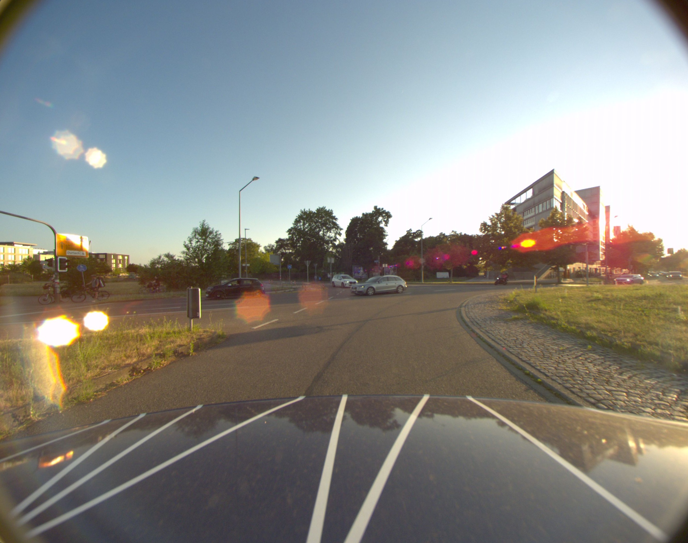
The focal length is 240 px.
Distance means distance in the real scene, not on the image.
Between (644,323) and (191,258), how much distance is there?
3169 centimetres

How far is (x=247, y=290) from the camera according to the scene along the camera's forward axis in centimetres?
1733

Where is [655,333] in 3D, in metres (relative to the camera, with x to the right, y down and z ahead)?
(6.65, 1.26, 5.17)

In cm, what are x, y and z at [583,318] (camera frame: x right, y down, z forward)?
(666, 123, 676)

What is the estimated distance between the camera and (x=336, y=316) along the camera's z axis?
953cm

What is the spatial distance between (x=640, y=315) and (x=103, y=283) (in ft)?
92.4

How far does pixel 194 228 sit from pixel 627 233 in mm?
81131

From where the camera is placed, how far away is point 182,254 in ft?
84.3

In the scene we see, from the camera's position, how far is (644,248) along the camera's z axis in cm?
4824

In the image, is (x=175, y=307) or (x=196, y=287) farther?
(x=196, y=287)

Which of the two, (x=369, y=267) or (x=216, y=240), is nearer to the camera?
(x=216, y=240)

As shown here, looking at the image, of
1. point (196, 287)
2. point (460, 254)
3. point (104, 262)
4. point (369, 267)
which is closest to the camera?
point (104, 262)

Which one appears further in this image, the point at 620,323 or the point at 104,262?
the point at 104,262

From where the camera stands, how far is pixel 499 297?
13.7 metres

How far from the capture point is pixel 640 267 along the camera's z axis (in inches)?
2099

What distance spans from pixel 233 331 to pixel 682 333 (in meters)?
10.8

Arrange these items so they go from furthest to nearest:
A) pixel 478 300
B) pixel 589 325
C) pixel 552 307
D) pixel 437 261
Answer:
pixel 437 261
pixel 478 300
pixel 552 307
pixel 589 325

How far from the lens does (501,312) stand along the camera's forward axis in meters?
8.90

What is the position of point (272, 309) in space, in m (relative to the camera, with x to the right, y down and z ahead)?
(-3.60, 1.73, 11.88)

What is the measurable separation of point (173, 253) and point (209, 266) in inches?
141

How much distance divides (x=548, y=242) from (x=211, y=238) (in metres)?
50.3

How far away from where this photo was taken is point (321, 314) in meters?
10.1

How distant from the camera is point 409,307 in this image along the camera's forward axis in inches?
440
